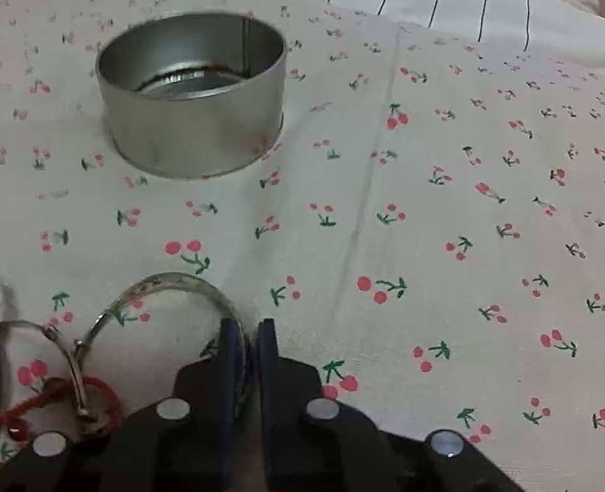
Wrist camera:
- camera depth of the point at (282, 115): 0.215m
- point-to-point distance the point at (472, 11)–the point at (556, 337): 0.373m
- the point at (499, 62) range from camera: 0.264m
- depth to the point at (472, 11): 0.353m
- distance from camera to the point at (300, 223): 0.159m
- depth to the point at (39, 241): 0.132m
